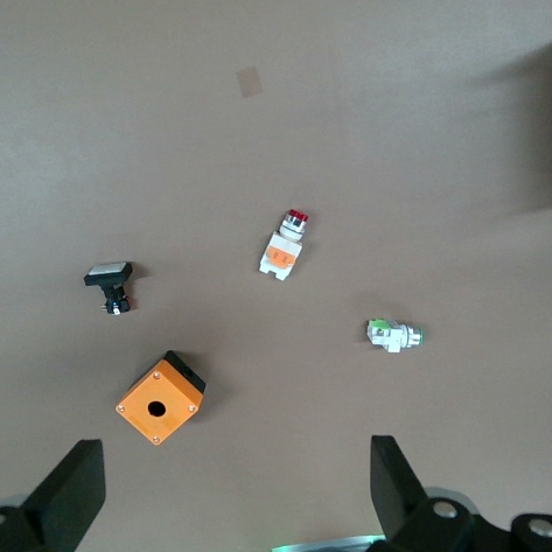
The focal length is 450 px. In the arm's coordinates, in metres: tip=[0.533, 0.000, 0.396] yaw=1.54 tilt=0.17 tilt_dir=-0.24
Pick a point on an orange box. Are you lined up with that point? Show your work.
Orange box: pixel (165, 399)
Spot straight below the gripper: (271, 246)
Error right in the image ≈ -0.130 m
Error up in the image ≈ -0.178 m
Image right, in the arm's axes = (cos(yaw), sin(yaw)) = (cos(1.54), sin(1.54)) = (0.031, 1.000)
Image up, in the arm's axes = (-sin(yaw), cos(yaw)) = (-1.000, 0.031)
Move = error right × image right + error up × image up = -0.130 × (0.031, 1.000) + (-0.178) × (-1.000, 0.031) = (0.174, -0.136) m
New position = tip + move = (0.533, 0.000) + (0.174, -0.136) = (0.707, -0.136) m
Distance to move = √(0.174² + (-0.136)²) = 0.221 m
Lined up (within 0.02 m)? 0.221 ≥ 0.02, so no
